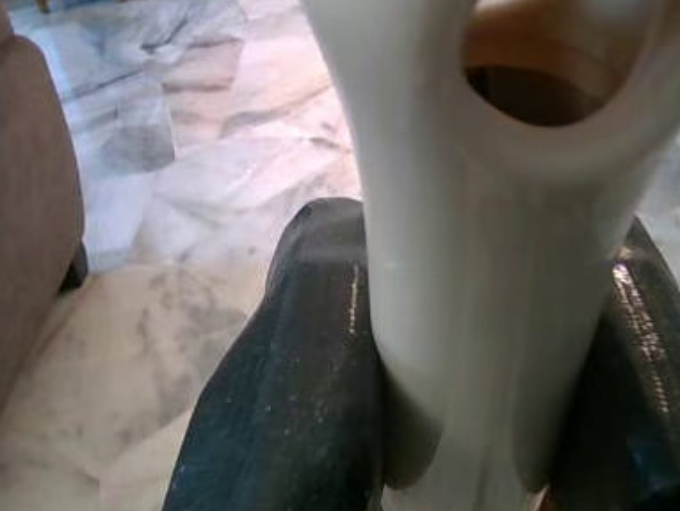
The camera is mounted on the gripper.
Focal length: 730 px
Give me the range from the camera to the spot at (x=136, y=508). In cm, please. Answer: ~98 cm
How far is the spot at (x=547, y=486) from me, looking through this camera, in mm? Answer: ~78 mm
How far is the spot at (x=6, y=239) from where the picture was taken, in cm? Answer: ~102 cm
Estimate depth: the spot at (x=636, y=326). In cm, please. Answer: ~7 cm
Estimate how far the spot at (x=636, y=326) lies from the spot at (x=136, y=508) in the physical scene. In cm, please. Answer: ~100 cm
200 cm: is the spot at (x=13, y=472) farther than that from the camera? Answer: no
